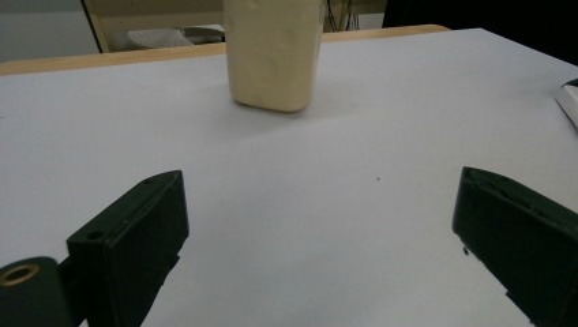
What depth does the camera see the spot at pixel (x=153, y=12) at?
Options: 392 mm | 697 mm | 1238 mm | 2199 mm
1238 mm
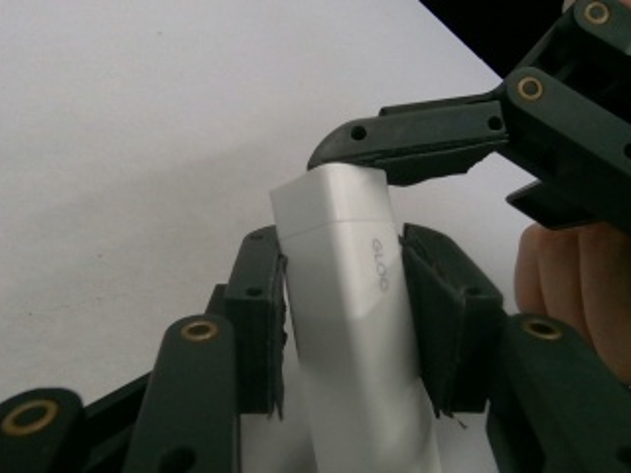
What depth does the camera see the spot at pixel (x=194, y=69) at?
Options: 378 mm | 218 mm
218 mm
